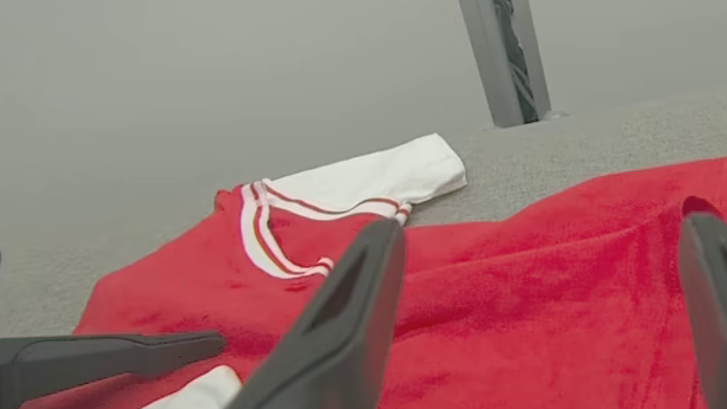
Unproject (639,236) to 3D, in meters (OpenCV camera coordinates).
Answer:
(0.111, 0.015, 0.267)

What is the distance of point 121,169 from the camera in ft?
2.88

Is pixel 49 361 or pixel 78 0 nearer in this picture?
pixel 49 361

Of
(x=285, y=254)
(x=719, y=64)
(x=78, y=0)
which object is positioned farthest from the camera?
(x=78, y=0)

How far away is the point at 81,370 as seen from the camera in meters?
0.28

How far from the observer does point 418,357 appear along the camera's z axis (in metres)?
0.27

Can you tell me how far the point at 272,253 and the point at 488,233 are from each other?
12.8 cm

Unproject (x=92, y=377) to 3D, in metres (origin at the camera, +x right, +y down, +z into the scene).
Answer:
(-0.093, 0.060, 0.277)

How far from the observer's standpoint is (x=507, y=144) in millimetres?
445

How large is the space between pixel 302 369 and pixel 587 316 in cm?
19.9

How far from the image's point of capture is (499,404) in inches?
9.47

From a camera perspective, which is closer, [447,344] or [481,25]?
[447,344]

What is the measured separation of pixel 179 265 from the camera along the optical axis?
15.59 inches

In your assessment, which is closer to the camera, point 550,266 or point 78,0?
point 550,266

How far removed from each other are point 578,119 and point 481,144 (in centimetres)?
6.9

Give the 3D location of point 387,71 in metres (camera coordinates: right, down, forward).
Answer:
(0.024, -0.143, 0.748)

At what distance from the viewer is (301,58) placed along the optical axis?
760 millimetres

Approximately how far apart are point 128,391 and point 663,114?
1.066 ft

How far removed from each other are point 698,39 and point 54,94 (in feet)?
2.33

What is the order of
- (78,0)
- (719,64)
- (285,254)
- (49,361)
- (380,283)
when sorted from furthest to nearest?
(78,0) > (719,64) > (285,254) > (49,361) > (380,283)

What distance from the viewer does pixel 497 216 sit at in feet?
1.16

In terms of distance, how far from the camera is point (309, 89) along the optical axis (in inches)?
30.54

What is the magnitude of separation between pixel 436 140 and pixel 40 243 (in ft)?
0.99
